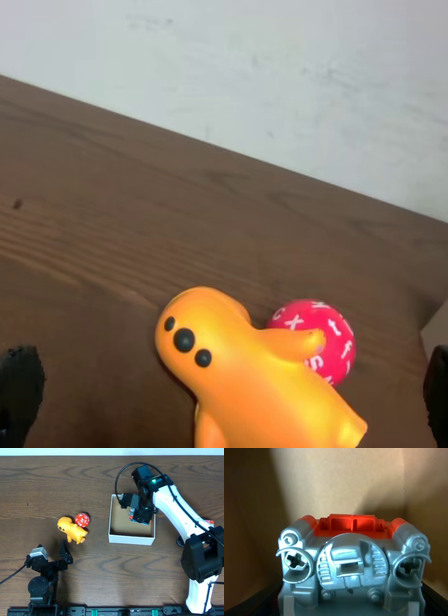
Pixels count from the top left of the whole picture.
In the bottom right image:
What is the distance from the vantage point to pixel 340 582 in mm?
69

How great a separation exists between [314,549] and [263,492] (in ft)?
0.422

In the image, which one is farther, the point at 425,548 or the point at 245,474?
the point at 245,474

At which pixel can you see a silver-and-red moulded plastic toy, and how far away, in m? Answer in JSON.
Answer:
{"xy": [353, 564], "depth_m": 0.067}

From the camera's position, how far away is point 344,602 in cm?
7.4

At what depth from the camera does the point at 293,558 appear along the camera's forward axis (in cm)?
7.1

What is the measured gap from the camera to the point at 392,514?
17.3 centimetres

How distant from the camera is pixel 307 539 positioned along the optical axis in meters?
0.071

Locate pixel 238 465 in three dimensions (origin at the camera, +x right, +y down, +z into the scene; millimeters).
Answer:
(-97, -67, 159)

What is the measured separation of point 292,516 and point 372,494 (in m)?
0.093

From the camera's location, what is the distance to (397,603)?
64 millimetres

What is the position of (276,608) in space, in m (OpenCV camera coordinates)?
(-0.025, 0.032, 0.065)

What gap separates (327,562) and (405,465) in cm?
14.2

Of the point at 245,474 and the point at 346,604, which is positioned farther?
the point at 245,474

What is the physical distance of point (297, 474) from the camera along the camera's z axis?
16.1 cm

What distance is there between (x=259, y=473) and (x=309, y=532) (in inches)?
4.83

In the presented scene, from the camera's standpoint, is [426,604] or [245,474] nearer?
[426,604]

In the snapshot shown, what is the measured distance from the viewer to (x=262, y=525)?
0.179m
